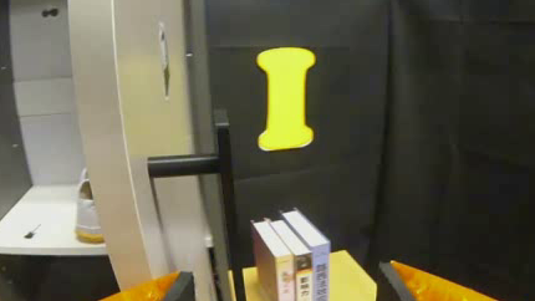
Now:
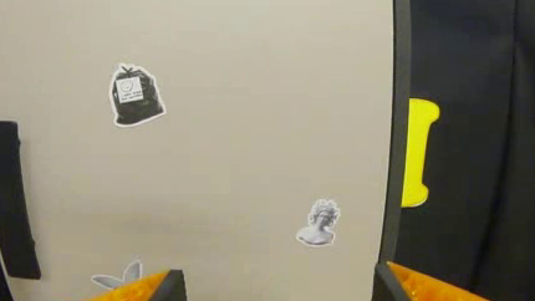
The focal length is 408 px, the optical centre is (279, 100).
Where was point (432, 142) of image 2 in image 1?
[310, 86]
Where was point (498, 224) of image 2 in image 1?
[389, 160]
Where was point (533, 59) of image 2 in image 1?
[407, 6]
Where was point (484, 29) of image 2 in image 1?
out of view
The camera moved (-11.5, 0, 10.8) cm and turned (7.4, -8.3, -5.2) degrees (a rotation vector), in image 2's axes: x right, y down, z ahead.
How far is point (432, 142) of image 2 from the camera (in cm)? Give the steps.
Match in image 1: (310, 86)
Lens distortion: too large to triangulate
Depth ≈ 80.8 cm
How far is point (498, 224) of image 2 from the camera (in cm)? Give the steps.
Match in image 1: (389, 160)
Lens distortion: too large to triangulate
Depth ≈ 83.2 cm
